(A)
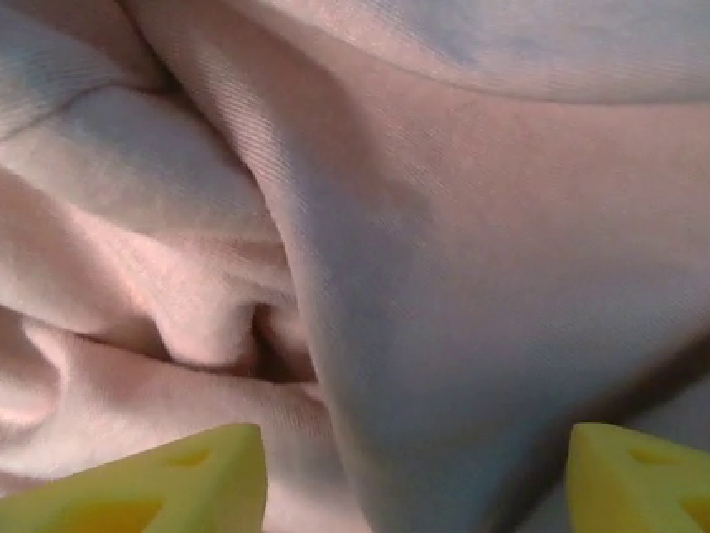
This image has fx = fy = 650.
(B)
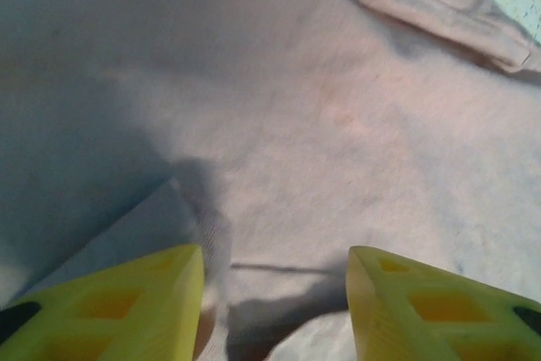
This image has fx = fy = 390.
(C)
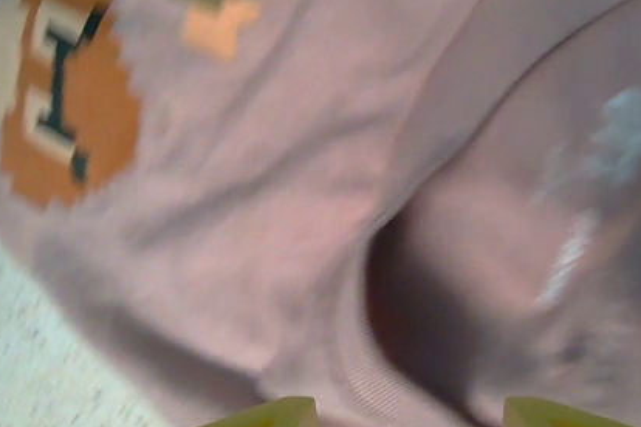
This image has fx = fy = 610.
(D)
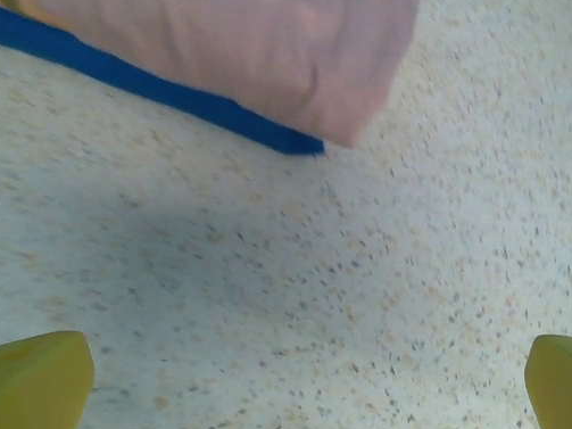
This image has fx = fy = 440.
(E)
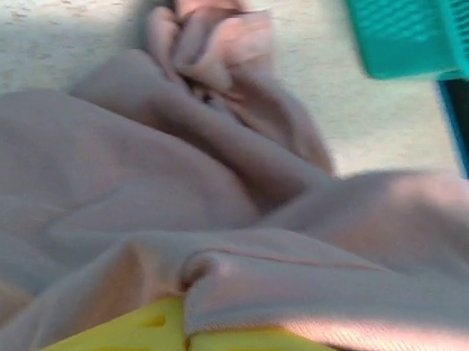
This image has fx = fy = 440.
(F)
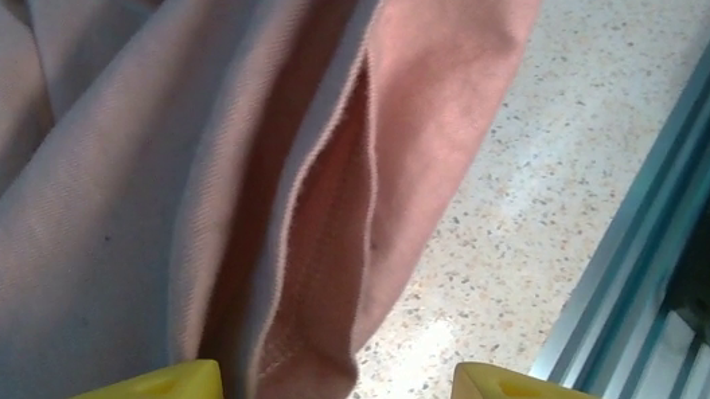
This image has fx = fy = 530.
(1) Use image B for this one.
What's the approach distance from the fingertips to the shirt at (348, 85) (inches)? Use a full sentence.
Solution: Along the gripper's pointing direction, the shirt at (348, 85) lies ahead of the fingertips by 3.0 inches.
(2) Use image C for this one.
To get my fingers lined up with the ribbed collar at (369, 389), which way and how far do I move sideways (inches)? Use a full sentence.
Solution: To be in line with the ribbed collar at (369, 389), the fingertips should slide 0.4 inches to the left.
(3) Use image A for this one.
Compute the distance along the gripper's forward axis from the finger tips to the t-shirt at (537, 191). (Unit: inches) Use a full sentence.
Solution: The forward offset of the t-shirt at (537, 191) from the gripper's fingertips along the gripper's pointing direction is 1.1 inches.
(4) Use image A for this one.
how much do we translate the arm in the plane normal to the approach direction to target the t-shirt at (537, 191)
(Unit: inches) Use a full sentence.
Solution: In the plane normal to the approach direction, the tool must move to align with the t-shirt at (537, 191) by 0.8 inches to the right and 1.1 inches up.
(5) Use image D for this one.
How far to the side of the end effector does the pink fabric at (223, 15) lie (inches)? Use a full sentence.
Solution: Centering the tool tip on the pink fabric at (223, 15) calls for a sideways translation of 1.3 inches to the left.
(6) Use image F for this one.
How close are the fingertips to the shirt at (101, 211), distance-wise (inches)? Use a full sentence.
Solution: The straight-line distance between the gripper tips and the shirt at (101, 211) is 2.6 inches.
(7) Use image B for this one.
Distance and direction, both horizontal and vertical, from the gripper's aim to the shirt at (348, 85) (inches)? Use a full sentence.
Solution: Pointing the fingers straight at the shirt at (348, 85) calls for a shift of 1.1 inches to the right and 0.7 inches up.
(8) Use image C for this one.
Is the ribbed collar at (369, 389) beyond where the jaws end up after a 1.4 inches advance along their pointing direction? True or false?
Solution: True
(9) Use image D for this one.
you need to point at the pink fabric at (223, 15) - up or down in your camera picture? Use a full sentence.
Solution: Going by the hand-eye camera, the hand must shift toward the pink fabric at (223, 15) up.
